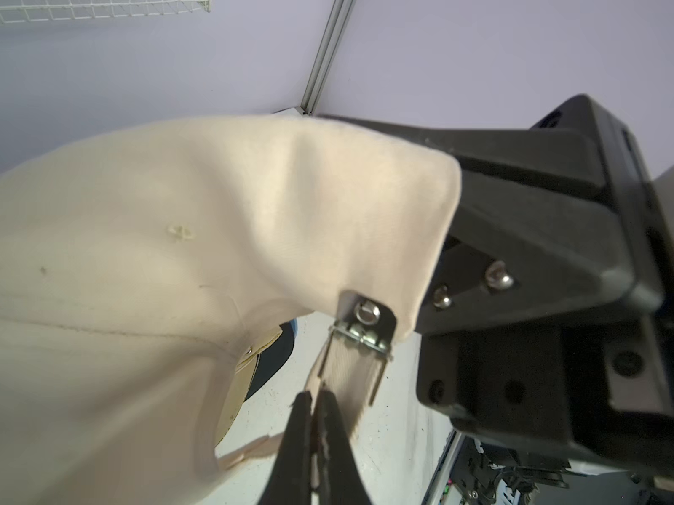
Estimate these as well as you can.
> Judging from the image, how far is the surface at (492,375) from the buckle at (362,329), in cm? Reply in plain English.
The real-world distance between the surface at (492,375) and the buckle at (362,329) is approximately 4.6 centimeters.
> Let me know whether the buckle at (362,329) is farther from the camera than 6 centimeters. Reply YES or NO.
YES
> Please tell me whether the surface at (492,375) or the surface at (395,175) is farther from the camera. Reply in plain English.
Comparing the surface at (395,175) and the surface at (492,375), the more distant object is the surface at (492,375).
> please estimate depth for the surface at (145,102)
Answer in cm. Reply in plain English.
Measured from the camera, the surface at (145,102) is 44.7 centimeters away.
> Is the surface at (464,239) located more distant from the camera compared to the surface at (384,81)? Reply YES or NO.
NO
